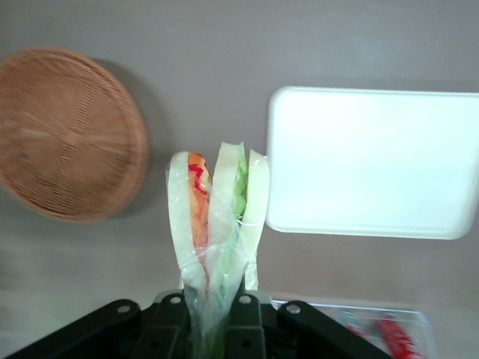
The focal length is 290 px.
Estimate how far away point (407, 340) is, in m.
0.552
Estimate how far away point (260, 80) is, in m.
0.489
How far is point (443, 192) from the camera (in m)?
0.526
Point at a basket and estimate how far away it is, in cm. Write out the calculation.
Position in the image: (73, 142)
Edges: (74, 51), (74, 221)
Apparent size = 221 - 51 = 170 px
True size ~ 28.7 cm
Depth = focal length * true size / apparent size = 290 * 28.7 / 170 = 49.0 cm
